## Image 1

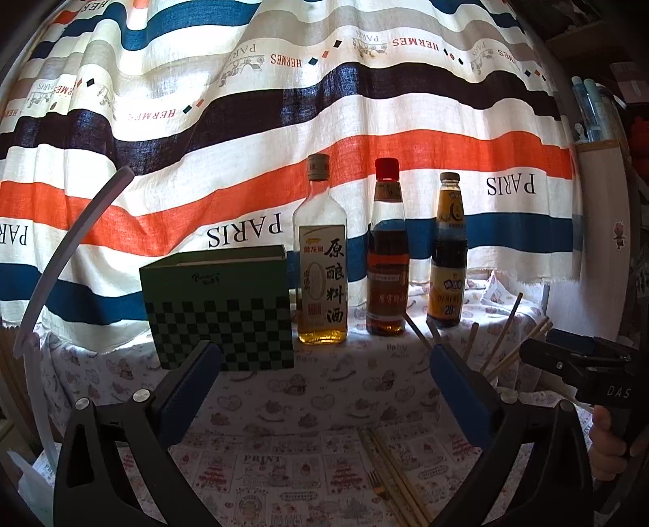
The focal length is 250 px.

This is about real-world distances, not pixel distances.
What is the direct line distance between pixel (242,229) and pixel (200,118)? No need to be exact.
About 19 cm.

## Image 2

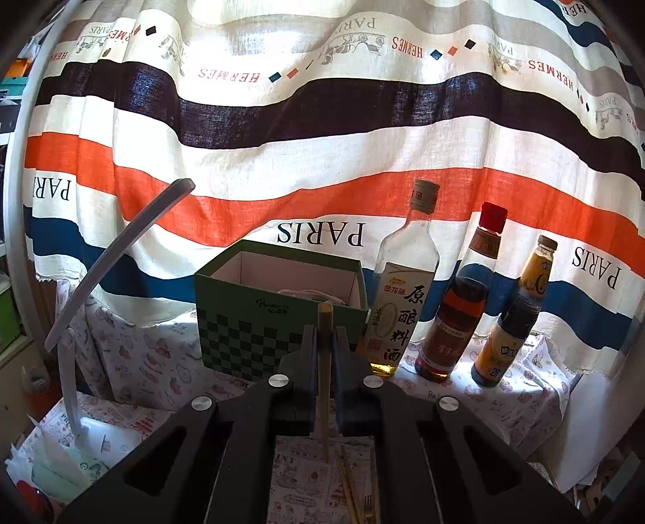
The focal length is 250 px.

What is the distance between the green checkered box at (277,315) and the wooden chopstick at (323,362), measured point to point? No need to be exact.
I get 12 cm.

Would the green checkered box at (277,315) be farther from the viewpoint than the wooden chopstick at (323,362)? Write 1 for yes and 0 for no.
1

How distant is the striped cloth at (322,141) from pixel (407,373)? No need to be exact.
Roughly 32 cm in a straight line.

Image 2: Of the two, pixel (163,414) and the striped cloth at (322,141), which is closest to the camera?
The striped cloth at (322,141), by the look of it.

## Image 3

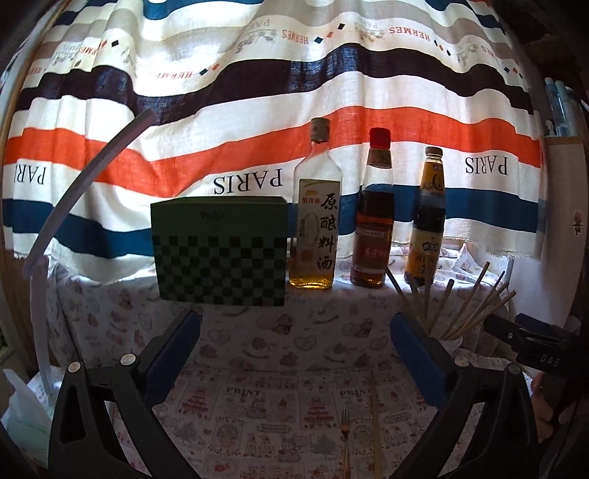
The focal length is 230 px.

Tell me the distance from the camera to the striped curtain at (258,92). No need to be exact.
28 cm.

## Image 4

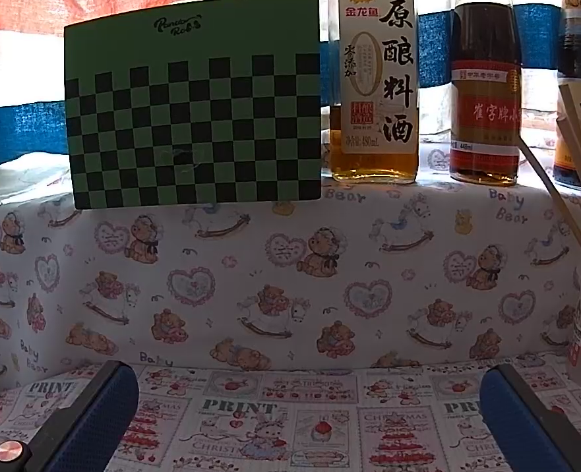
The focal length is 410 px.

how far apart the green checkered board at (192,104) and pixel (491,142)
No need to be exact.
~23 cm

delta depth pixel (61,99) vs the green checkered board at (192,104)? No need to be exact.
Pixel (61,99) is 6 cm farther back.

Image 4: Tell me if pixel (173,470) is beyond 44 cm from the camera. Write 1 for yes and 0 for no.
0

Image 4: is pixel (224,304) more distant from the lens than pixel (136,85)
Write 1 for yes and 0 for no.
1

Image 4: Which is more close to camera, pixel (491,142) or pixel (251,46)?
Pixel (251,46) is the nearer one.

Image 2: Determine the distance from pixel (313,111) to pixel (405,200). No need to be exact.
Around 17 cm, point to point.

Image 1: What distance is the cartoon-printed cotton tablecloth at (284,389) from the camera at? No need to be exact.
Approximately 31 cm.

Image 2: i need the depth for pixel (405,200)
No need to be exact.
Close to 31 cm.

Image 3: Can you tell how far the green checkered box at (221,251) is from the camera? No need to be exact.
The depth is 26 cm.

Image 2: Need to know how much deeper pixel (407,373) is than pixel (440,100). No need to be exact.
9 cm.

